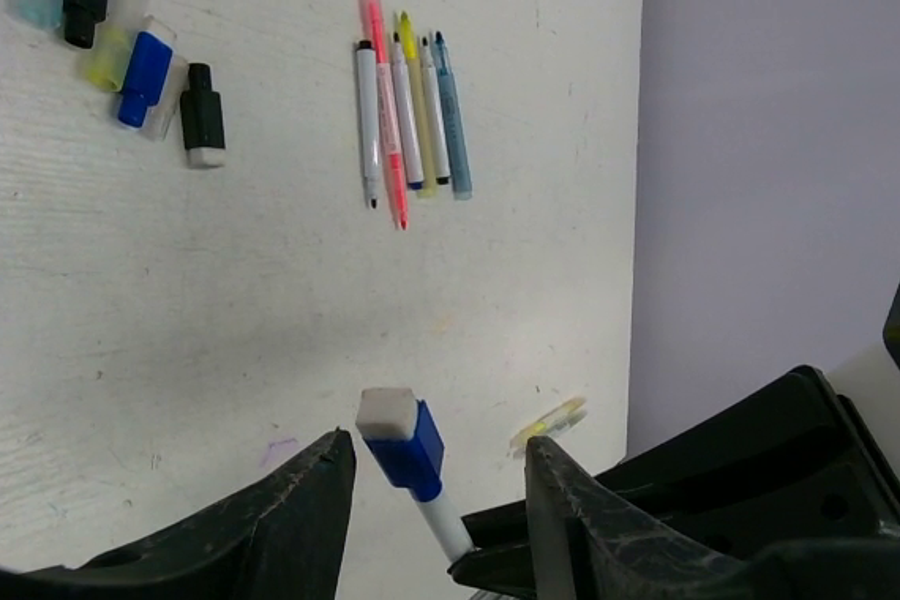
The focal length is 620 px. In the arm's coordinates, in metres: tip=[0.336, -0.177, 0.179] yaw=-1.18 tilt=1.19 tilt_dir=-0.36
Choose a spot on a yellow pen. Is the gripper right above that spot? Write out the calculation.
Yellow pen: at (405, 32)
Going straight down, the gripper lands at: (431, 447)
Error right in the image ≈ 0.193 m (measured parallel to the ground, though from here the point appears left of the landing spot)
Error up in the image ≈ 0.188 m
Image right, in the arm's axes = (cos(yaw), sin(yaw)) = (cos(-1.18), sin(-1.18)) = (0.381, -0.925)
Image up, in the arm's axes = (-sin(yaw), cos(yaw)) = (0.925, 0.381)
Move = error right × image right + error up × image up = 0.193 × (0.381, -0.925) + 0.188 × (0.925, 0.381) = (0.247, -0.107) m
Goal = tip + move = (0.336, -0.177) + (0.247, -0.107) = (0.583, -0.284) m
Length of the move = √(0.247² + (-0.107)²) = 0.269 m
Lined up (within 0.02 m)? 0.269 ≥ 0.02, so no
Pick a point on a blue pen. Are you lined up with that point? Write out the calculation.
Blue pen: at (447, 84)
Going straight down, the gripper lands at: (431, 447)
Error right in the image ≈ 0.236 m
Error up in the image ≈ 0.169 m
Image right, in the arm's axes = (cos(yaw), sin(yaw)) = (cos(-1.18), sin(-1.18)) = (0.381, -0.925)
Image up, in the arm's axes = (-sin(yaw), cos(yaw)) = (0.925, 0.381)
Move = error right × image right + error up × image up = 0.236 × (0.381, -0.925) + 0.169 × (0.925, 0.381) = (0.246, -0.154) m
Goal = tip + move = (0.336, -0.177) + (0.246, -0.154) = (0.582, -0.331) m
Length of the move = √(0.246² + (-0.154)²) = 0.290 m
Lined up (within 0.02 m)? 0.290 ≥ 0.02, so no
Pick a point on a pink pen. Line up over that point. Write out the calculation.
Pink pen: at (395, 131)
Going straight down, the gripper lands at: (431, 447)
Error right in the image ≈ 0.182 m (measured parallel to the ground, though from here the point appears left of the landing spot)
Error up in the image ≈ 0.128 m
Image right, in the arm's axes = (cos(yaw), sin(yaw)) = (cos(-1.18), sin(-1.18)) = (0.381, -0.925)
Image up, in the arm's axes = (-sin(yaw), cos(yaw)) = (0.925, 0.381)
Move = error right × image right + error up × image up = 0.182 × (0.381, -0.925) + 0.128 × (0.925, 0.381) = (0.188, -0.120) m
Goal = tip + move = (0.336, -0.177) + (0.188, -0.120) = (0.524, -0.297) m
Length of the move = √(0.188² + (-0.120)²) = 0.223 m
Lined up to begin with (within 0.02 m)? 0.223 ≥ 0.02, so no
